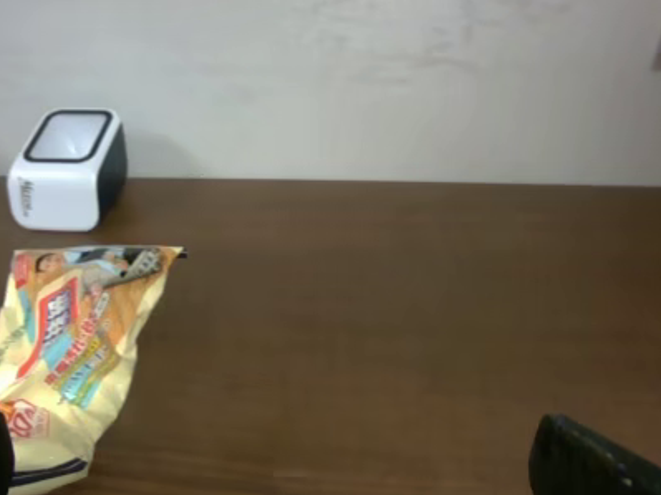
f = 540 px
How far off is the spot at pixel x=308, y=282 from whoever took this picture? The camera is 17.6 inches from the spot at pixel x=308, y=282.
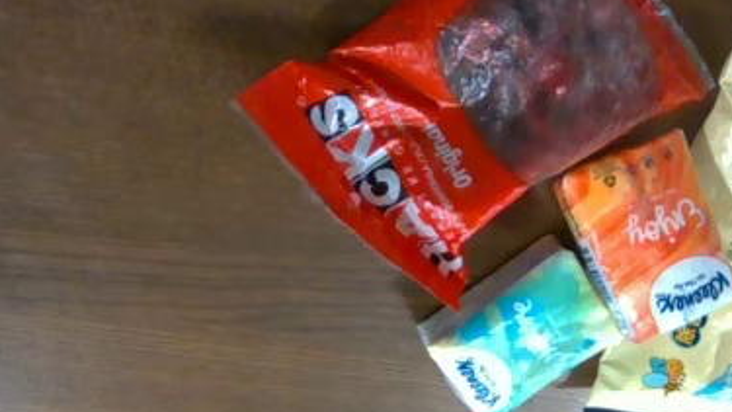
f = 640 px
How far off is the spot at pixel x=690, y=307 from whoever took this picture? The camera is 9.7 inches from the spot at pixel x=690, y=307.
